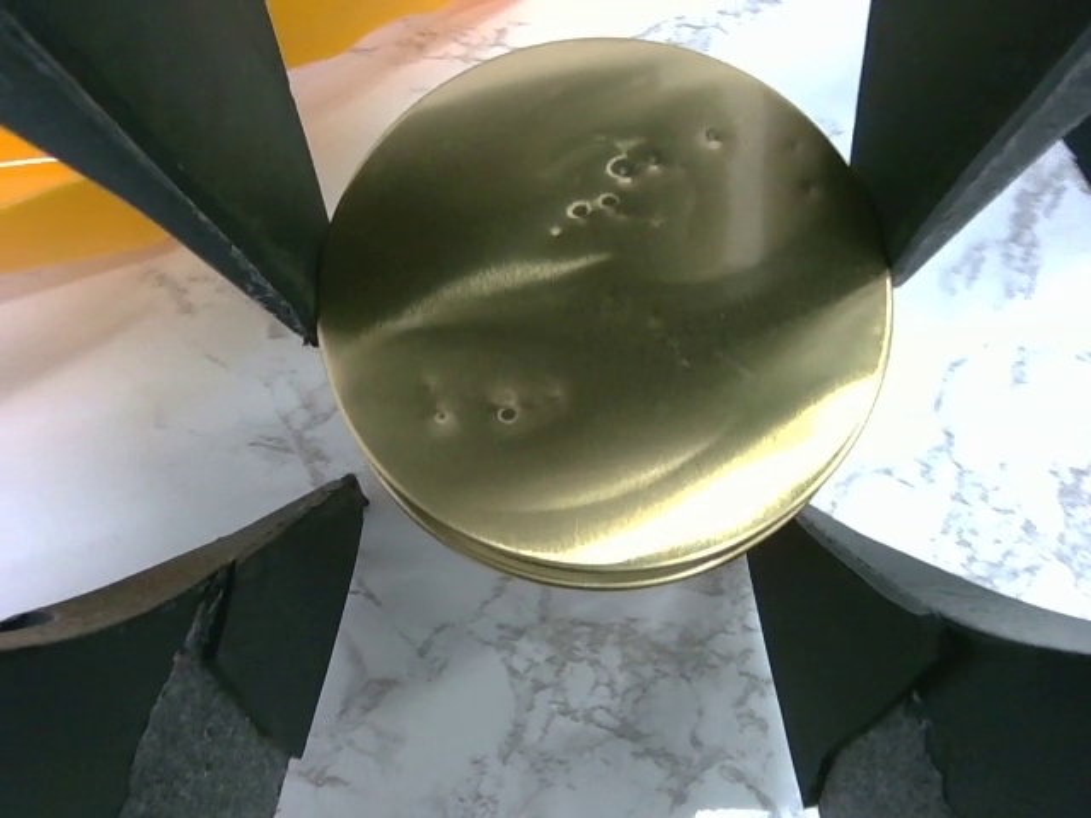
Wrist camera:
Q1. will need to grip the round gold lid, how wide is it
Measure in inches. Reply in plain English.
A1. Side to side, the width of the round gold lid is about 3.1 inches.

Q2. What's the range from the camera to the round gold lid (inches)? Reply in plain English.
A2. Measured from the camera, the round gold lid is 3.6 inches away.

